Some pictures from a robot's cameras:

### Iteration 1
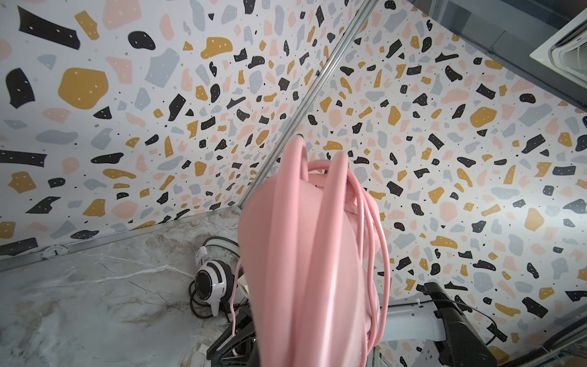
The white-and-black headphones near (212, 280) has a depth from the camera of 0.49 meters.
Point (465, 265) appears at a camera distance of 0.69 meters.
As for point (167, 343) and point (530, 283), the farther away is point (530, 283).
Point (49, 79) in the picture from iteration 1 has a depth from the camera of 0.28 meters.

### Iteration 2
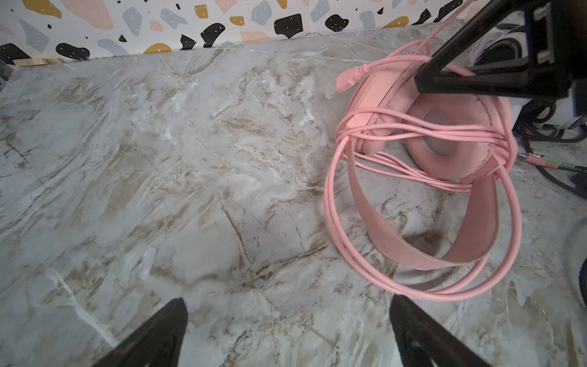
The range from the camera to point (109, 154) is 0.27 meters.
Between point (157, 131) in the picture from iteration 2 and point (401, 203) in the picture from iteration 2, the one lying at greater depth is point (157, 131) in the picture from iteration 2.

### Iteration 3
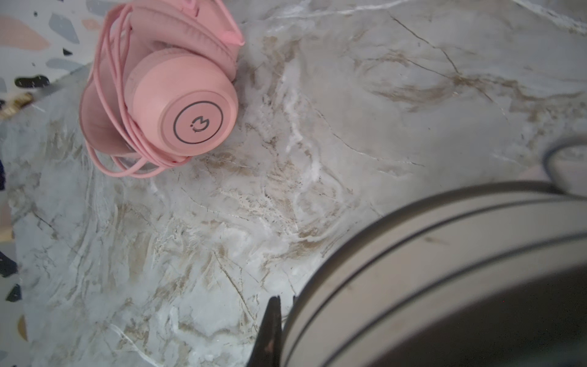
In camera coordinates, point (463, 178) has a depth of 0.21 meters.
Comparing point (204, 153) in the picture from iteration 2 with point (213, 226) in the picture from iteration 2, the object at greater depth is point (204, 153) in the picture from iteration 2.
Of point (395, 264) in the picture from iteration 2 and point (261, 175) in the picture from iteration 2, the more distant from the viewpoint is point (261, 175) in the picture from iteration 2.
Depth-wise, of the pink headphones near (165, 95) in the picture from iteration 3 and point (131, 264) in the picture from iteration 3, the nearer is the pink headphones near (165, 95) in the picture from iteration 3.
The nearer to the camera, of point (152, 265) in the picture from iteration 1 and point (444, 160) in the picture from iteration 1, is point (152, 265) in the picture from iteration 1.
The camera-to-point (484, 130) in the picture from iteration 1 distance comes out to 0.65 meters.
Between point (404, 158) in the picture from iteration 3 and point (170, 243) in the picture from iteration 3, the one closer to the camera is point (404, 158) in the picture from iteration 3.
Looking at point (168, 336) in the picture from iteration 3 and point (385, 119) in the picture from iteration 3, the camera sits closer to point (385, 119) in the picture from iteration 3.
